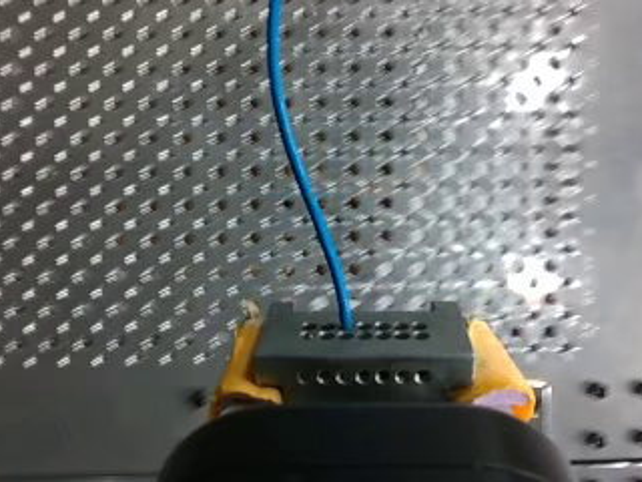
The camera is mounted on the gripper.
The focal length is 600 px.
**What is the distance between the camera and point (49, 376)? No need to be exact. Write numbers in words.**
thirty-seven centimetres

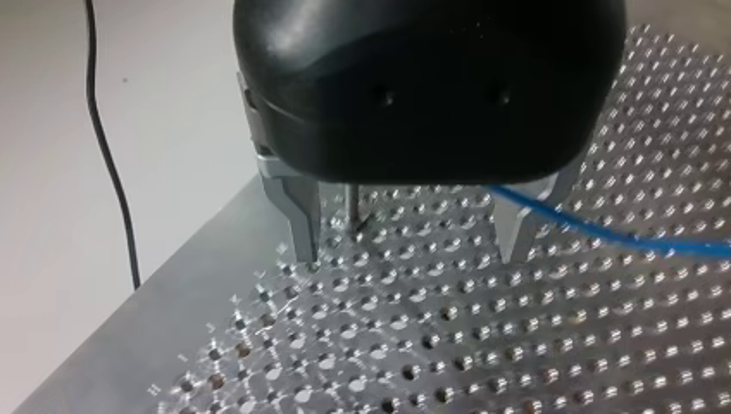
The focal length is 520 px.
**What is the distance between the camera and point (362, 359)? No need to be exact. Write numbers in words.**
twenty-eight centimetres

